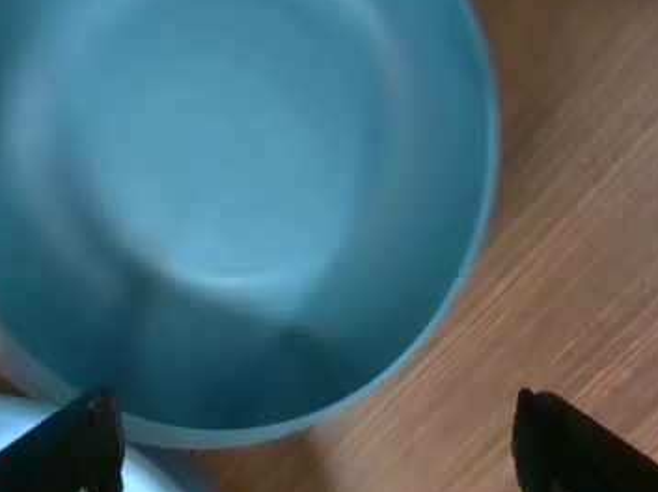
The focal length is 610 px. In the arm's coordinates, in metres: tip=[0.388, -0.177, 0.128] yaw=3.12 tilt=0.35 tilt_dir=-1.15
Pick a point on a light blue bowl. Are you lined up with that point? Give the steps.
Light blue bowl: at (209, 99)
Spot straight below the gripper: (389, 248)
Offset right in the picture ≈ -0.072 m
Offset up in the picture ≈ 0.053 m
Picture right, in the arm's axes = (cos(yaw), sin(yaw)) = (cos(3.12), sin(3.12)) = (-1.000, 0.022)
Picture up, in the arm's axes = (-sin(yaw), cos(yaw)) = (-0.022, -1.000)
Move = offset right × picture right + offset up × picture up = -0.072 × (-1.000, 0.022) + 0.053 × (-0.022, -1.000) = (0.071, -0.055) m
Target = tip + move = (0.388, -0.177) + (0.071, -0.055) = (0.459, -0.232) m
Distance to move = √(0.071² + (-0.055)²) = 0.090 m
Lined up (within 0.02 m)? 0.090 ≥ 0.02, so no
